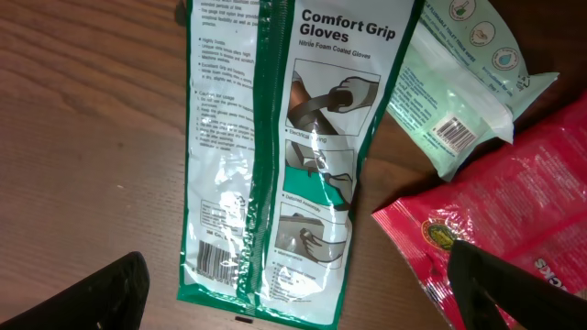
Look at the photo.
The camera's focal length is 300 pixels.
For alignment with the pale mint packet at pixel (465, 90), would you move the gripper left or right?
Right.
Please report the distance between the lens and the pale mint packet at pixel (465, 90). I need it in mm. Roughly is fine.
171 millimetres.
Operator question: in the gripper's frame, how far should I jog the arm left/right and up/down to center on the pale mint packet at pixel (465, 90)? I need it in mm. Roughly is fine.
Right by 100 millimetres / up by 39 millimetres.
